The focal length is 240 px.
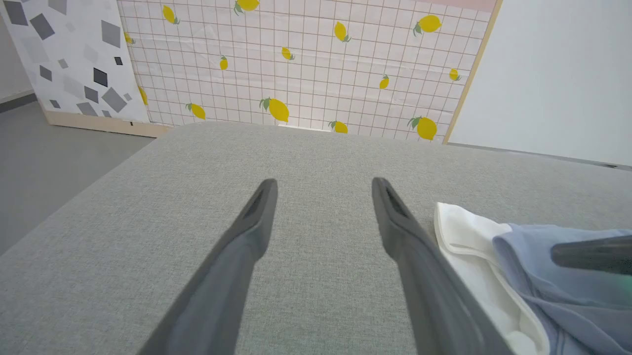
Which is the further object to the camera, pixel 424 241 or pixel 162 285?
pixel 162 285

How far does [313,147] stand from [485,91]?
101.6cm

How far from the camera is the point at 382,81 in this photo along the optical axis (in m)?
0.874

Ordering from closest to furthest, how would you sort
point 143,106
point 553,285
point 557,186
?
1. point 553,285
2. point 557,186
3. point 143,106

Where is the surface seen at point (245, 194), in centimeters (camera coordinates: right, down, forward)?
(-8.4, 3.0, 28.6)

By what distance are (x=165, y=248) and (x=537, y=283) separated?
320mm

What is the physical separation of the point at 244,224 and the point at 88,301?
7.86 inches

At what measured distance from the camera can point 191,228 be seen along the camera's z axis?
0.793 ft

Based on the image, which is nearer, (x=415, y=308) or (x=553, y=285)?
(x=415, y=308)

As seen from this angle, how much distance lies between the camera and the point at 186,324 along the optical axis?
0.171 ft

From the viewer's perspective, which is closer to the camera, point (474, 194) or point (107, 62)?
point (474, 194)

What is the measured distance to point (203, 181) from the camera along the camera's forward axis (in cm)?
30.4

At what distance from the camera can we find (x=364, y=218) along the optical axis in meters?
0.262

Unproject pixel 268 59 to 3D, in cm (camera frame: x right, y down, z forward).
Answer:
(-17.1, -39.9, 87.0)

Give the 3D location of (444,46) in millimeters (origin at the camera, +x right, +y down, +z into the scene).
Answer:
(431, -411, 792)

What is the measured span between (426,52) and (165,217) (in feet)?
2.931

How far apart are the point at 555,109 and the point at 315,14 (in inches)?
44.70

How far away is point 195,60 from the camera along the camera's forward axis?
896mm

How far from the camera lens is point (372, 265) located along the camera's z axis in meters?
0.217

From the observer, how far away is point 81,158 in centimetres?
98.5

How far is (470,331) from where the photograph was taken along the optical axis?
0.049 m

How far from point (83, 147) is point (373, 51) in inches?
51.08

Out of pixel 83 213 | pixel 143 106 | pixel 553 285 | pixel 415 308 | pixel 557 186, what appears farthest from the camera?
pixel 143 106
